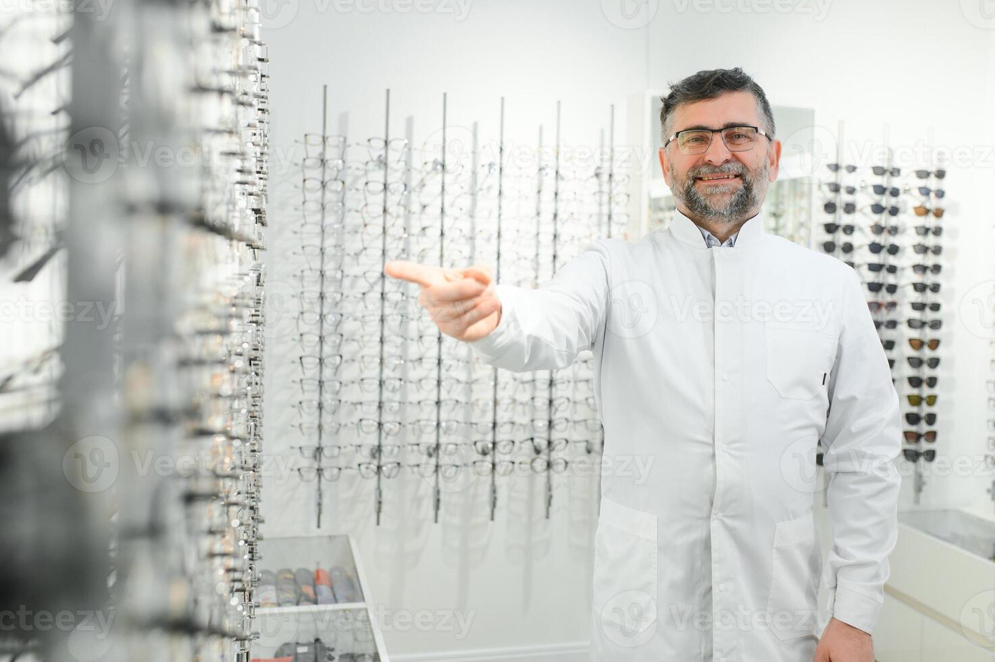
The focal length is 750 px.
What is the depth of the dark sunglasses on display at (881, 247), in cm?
403.5
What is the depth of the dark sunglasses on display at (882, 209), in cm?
403.5
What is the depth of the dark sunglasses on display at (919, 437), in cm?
412.5
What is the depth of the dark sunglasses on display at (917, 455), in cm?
412.5
